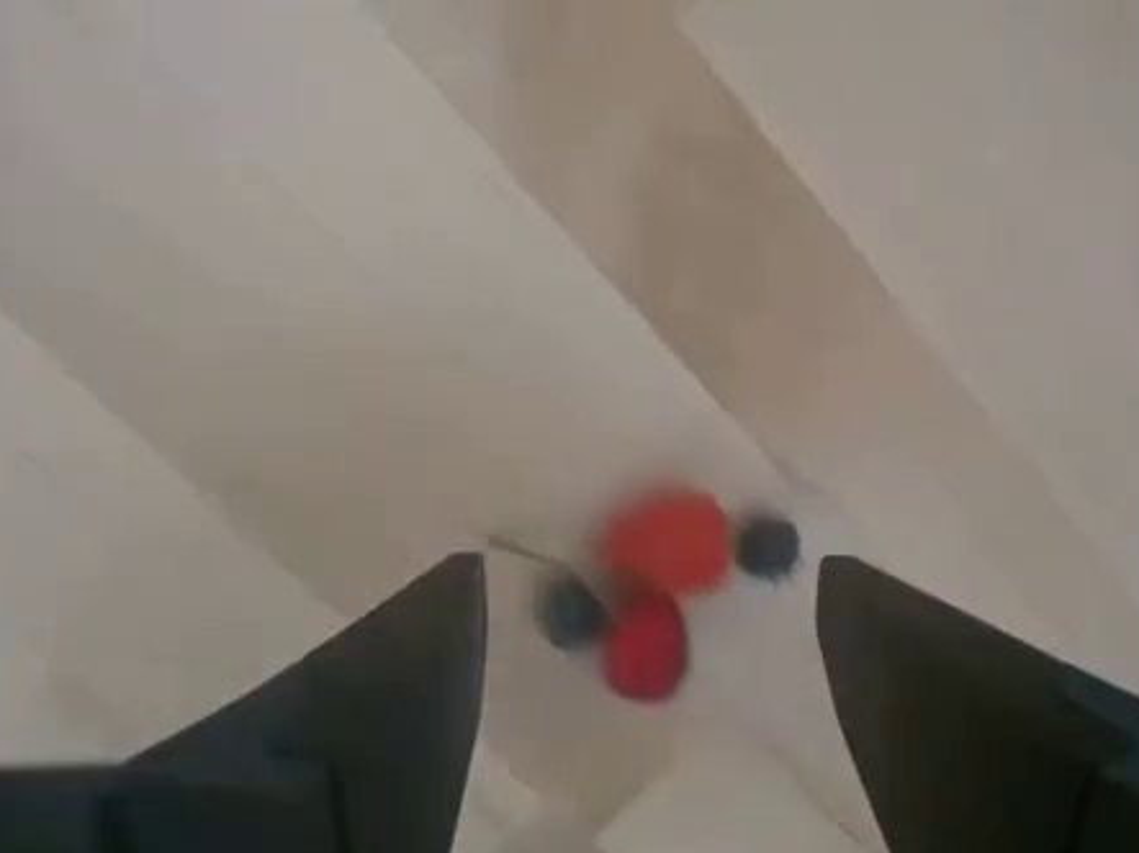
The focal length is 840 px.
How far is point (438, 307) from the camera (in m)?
0.179
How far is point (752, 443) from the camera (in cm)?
19.5
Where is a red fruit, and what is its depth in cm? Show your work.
Position in the image: (646, 646)
Endpoints: (602, 648), (687, 648)
Size in the image = 687 - 602 = 85 px
Real size ~ 1.9 cm
Distance = focal length * real size / size in the image = 840 * 1.9 / 85 = 18.8 cm
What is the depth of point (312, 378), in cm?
17.6
